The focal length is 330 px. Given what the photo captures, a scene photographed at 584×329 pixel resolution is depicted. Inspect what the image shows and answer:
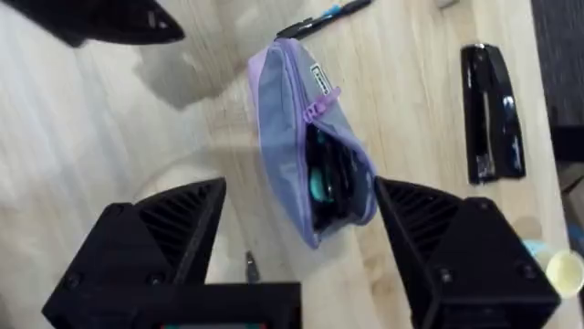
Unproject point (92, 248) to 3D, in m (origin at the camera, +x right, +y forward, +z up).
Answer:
(-0.074, 0.122, -0.032)

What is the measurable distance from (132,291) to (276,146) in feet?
0.76

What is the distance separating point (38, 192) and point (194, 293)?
352mm

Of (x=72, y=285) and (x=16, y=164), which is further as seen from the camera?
(x=16, y=164)

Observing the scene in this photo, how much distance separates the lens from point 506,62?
448 millimetres

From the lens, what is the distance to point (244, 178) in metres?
0.39

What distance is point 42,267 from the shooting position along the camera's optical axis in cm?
36.1

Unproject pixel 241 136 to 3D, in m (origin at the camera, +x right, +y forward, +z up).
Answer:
(-0.063, 0.389, 0.027)

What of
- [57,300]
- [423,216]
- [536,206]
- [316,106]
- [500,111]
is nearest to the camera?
[57,300]

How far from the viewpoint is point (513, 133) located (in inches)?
15.41

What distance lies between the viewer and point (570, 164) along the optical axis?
1406 mm

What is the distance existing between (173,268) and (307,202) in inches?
8.22

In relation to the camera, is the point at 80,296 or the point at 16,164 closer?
the point at 80,296

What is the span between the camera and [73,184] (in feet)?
1.18

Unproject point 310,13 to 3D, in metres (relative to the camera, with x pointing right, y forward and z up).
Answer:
(0.017, 0.392, 0.172)

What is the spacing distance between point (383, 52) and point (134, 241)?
0.37 m

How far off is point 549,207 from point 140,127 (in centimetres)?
56.0

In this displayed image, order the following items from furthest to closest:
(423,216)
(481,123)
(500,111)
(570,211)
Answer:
(570,211), (481,123), (500,111), (423,216)

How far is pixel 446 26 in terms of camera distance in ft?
1.40

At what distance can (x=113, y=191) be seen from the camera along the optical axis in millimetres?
368

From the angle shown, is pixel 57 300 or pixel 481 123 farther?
pixel 481 123

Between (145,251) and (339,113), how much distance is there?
0.26 meters

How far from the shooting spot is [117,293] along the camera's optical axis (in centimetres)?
10.1
